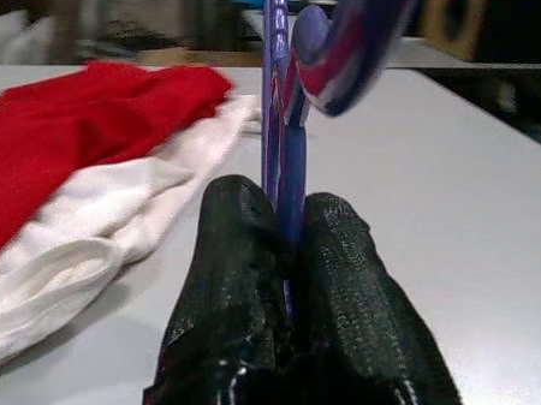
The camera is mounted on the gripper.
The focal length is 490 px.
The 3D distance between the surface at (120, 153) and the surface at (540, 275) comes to 30 cm.
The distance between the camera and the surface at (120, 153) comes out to 34 cm.
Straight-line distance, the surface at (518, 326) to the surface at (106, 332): 23 cm.
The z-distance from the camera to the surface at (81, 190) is 29 cm.
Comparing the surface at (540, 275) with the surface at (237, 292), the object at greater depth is the surface at (540, 275).
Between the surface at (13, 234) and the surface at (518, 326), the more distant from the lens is the surface at (518, 326).
